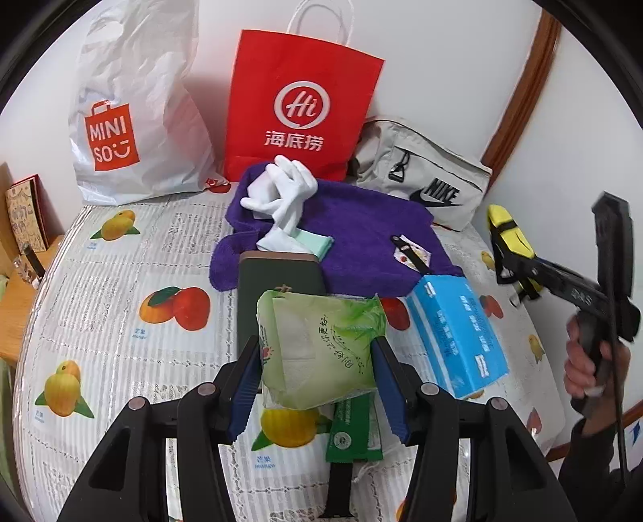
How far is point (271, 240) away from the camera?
29.0 centimetres

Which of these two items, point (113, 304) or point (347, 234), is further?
point (347, 234)

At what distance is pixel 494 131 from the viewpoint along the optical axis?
1.650 feet

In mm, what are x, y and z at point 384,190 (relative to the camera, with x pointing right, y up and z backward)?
(128, 170, -439)

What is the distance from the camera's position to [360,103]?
12.75 inches

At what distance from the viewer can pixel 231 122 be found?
313mm

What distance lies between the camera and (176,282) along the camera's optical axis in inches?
9.79

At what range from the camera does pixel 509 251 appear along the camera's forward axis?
0.185m

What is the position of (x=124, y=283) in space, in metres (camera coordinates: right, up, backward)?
(-0.226, -0.005, -0.225)

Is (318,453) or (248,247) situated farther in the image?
(248,247)

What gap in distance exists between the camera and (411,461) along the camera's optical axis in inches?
7.29

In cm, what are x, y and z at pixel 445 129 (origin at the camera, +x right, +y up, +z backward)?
(33.8, 39.3, -49.7)

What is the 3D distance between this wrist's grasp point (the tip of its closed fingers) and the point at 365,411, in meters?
0.127

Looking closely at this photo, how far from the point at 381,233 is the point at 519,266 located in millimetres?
248

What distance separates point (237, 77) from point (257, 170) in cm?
16.1

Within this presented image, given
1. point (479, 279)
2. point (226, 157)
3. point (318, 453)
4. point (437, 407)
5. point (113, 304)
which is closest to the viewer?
point (437, 407)

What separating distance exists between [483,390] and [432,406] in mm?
293

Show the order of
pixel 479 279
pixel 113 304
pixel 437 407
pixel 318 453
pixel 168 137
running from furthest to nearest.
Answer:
pixel 479 279, pixel 168 137, pixel 113 304, pixel 318 453, pixel 437 407

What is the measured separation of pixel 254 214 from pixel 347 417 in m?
0.274

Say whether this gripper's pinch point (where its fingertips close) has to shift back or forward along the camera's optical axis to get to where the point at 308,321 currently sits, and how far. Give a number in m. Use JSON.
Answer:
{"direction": "back", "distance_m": 0.018}

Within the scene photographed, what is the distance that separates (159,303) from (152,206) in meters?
0.181

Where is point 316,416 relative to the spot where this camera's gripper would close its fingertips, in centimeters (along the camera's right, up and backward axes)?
(0.0, -9.3, -7.2)

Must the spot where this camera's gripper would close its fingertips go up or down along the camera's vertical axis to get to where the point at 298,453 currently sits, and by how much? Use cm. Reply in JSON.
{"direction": "down", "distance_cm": 11.7}

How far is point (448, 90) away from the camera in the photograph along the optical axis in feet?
1.329

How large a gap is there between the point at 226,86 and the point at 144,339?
435 millimetres

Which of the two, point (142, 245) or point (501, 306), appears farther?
point (501, 306)

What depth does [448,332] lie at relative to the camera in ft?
0.798
